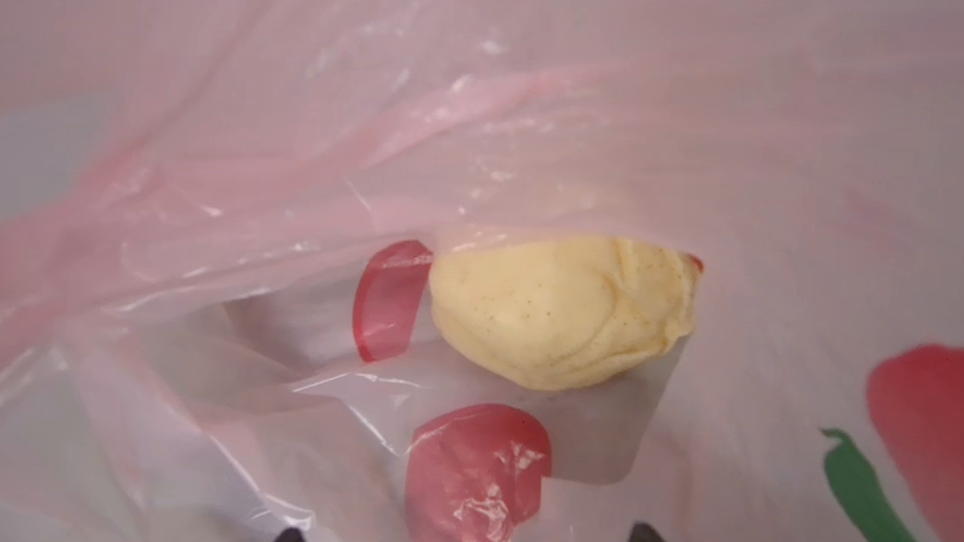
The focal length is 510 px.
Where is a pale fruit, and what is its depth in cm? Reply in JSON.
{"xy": [562, 317], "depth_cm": 15.8}
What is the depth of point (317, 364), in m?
0.19
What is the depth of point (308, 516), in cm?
16.0
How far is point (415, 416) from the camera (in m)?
0.17
